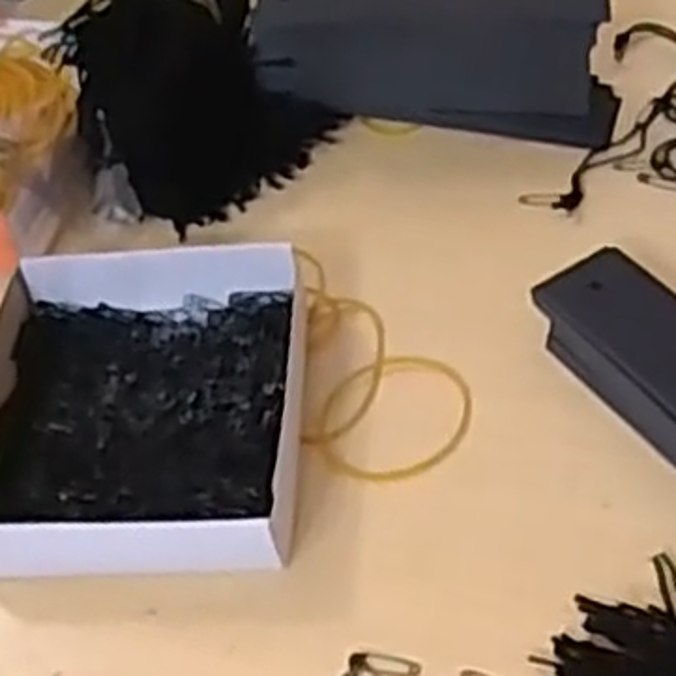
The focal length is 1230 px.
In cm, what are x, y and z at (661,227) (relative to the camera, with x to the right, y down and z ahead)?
(11.4, -3.9, 42.8)

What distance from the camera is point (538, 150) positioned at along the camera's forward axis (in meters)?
0.461

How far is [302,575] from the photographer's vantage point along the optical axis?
1.183 feet

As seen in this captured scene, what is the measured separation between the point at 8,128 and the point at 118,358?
110 mm

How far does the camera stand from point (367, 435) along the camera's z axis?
38.8 cm

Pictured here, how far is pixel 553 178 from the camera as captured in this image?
45.1cm

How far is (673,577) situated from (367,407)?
0.109 meters

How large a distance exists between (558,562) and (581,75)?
0.641ft

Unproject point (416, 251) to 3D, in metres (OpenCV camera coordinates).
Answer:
(0.028, -0.031, 0.439)

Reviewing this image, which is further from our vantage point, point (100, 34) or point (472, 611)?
point (100, 34)

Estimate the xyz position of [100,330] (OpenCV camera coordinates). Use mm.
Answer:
(-80, -3, 422)

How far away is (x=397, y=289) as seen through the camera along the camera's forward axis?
0.429 m

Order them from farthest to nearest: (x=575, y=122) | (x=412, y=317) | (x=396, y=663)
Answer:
(x=575, y=122)
(x=412, y=317)
(x=396, y=663)

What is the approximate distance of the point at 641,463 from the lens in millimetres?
371

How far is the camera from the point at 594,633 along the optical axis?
33.5 centimetres

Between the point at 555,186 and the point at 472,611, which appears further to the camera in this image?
the point at 555,186

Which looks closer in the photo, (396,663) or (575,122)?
(396,663)

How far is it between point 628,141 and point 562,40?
46 mm

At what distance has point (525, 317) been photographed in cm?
41.1

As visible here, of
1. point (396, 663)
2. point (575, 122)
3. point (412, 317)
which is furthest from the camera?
point (575, 122)

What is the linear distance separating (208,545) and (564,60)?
8.82 inches

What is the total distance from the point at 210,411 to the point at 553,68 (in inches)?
7.26

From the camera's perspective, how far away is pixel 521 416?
386 millimetres
